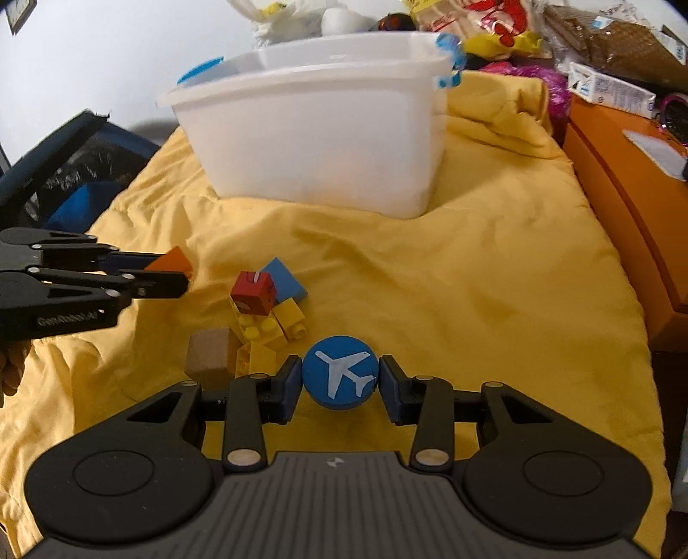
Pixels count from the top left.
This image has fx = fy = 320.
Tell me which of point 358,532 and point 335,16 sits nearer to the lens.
It's point 358,532.

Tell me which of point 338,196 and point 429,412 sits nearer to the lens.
It's point 429,412.

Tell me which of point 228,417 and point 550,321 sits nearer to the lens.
It's point 228,417.

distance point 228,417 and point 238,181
Somewhere around 290 millimeters.

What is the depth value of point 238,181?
Roughly 309 millimeters from the viewpoint.

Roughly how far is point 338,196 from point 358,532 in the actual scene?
268 millimeters or so.

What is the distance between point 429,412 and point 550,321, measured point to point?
152 millimeters or so.

